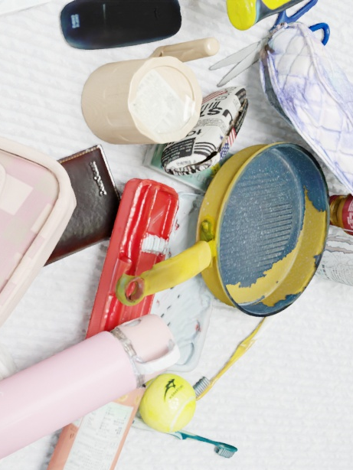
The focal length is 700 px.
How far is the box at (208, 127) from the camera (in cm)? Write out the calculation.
Edges: (245, 89), (170, 174)
Actual span ≈ 11.5 cm
Span in the image = √((245 − 170)² + (174 − 89)²) = 113 px
Distance from the camera = focal length × actual span / span in the image = 700 × 11.5 / 113 = 71.2 cm
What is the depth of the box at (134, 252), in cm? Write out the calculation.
Edges: (135, 178), (94, 335)
Actual span ≈ 17.6 cm
Span in the image = √((135 − 94)² + (335 − 178)²) = 162 px
Distance from the camera = focal length × actual span / span in the image = 700 × 17.6 / 162 = 76.0 cm
